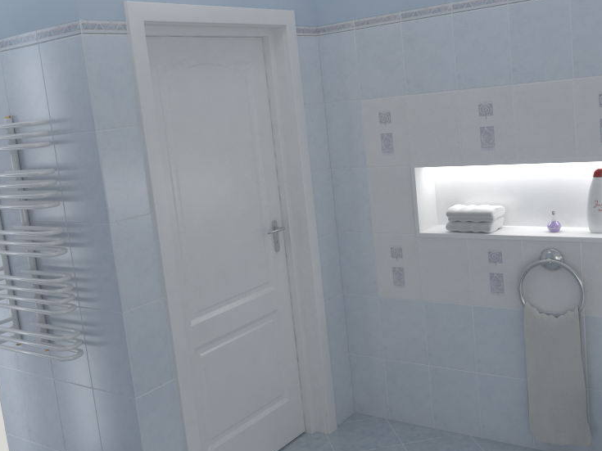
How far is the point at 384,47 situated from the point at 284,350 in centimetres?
155

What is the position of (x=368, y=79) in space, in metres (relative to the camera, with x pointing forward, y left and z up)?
(3.50, -0.32, 0.70)

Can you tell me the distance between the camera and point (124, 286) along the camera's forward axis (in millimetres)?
2659

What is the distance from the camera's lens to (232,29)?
10.5 feet

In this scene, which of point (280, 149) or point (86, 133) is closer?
point (86, 133)

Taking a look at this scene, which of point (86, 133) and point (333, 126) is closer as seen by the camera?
point (86, 133)

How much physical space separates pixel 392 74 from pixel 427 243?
0.82 m

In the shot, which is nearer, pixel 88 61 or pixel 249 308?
pixel 88 61

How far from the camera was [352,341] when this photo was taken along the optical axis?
12.7 ft

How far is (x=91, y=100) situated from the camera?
2.53m

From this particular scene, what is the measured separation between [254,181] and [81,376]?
1.17 meters

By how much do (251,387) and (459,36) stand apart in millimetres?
1865

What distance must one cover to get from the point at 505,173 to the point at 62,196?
1.97 m

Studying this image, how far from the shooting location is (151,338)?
277 centimetres

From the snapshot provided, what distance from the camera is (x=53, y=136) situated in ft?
8.84

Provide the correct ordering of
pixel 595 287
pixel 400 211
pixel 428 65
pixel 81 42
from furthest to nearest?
pixel 400 211, pixel 428 65, pixel 595 287, pixel 81 42

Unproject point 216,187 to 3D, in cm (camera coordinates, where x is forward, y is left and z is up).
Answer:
(321, 37, 17)

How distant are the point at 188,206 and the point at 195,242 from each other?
159 mm

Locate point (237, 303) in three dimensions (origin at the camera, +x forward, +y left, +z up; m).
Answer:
(3.34, 0.29, -0.36)

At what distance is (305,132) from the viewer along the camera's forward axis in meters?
3.52

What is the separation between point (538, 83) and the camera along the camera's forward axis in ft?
9.93

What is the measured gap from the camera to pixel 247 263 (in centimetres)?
339

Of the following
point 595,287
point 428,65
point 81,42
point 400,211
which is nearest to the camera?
point 81,42
